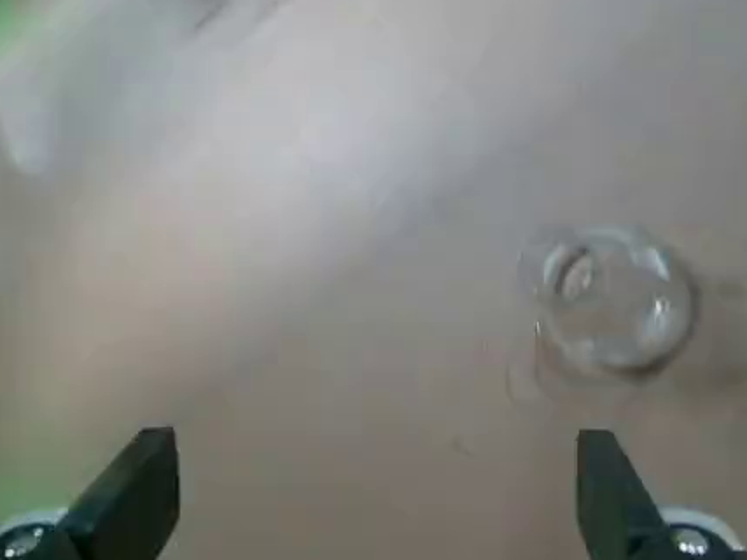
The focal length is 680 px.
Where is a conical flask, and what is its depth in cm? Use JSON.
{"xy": [613, 296], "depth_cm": 43.4}
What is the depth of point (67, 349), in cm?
63.0
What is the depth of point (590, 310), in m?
0.438
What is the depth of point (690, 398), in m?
0.402
